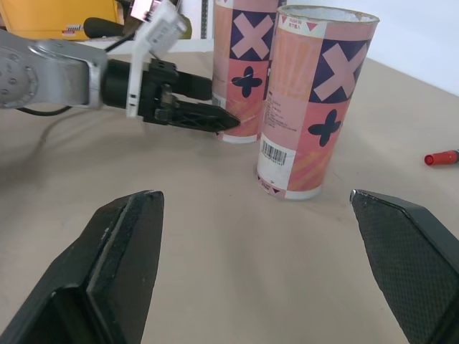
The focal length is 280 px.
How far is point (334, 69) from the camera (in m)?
0.183
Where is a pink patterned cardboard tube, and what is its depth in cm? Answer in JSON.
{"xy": [323, 42], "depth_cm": 17.5}
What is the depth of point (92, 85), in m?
0.266
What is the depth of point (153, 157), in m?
0.285
